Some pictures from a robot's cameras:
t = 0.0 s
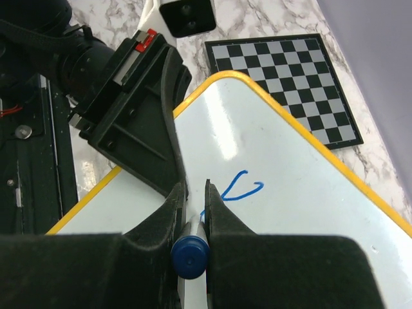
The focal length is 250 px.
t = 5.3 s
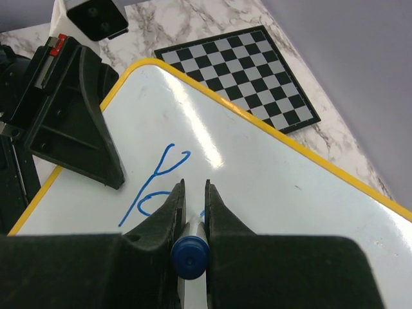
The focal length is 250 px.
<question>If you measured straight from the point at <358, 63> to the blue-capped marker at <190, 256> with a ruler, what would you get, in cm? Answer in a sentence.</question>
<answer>The vector from the point at <358, 63> to the blue-capped marker at <190, 256> has a length of 65.2 centimetres.</answer>
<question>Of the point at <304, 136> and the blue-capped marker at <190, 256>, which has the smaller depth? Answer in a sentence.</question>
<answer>Out of the point at <304, 136> and the blue-capped marker at <190, 256>, closest to the camera is the blue-capped marker at <190, 256>.</answer>
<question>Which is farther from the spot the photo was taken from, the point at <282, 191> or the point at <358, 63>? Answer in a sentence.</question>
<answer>Of the point at <282, 191> and the point at <358, 63>, the more remote from the camera is the point at <358, 63>.</answer>
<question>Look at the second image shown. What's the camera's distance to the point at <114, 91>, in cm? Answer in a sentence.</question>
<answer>The camera is separated from the point at <114, 91> by 22.1 centimetres.</answer>
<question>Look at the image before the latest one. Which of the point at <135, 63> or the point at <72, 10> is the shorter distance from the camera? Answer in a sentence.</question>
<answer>Comparing how far the point at <135, 63> and the point at <72, 10> are from the camera, the nearer is the point at <135, 63>.</answer>
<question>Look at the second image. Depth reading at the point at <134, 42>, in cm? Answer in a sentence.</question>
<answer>The camera is separated from the point at <134, 42> by 64.9 centimetres.</answer>
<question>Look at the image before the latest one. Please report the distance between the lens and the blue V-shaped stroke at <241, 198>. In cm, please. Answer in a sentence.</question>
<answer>The z-distance from the camera to the blue V-shaped stroke at <241, 198> is 19.6 centimetres.</answer>
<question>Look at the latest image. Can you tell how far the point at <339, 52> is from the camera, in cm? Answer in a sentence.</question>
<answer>The distance from the camera to the point at <339, 52> is 60.0 centimetres.</answer>
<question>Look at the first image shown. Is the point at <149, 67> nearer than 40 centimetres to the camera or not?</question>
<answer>yes</answer>
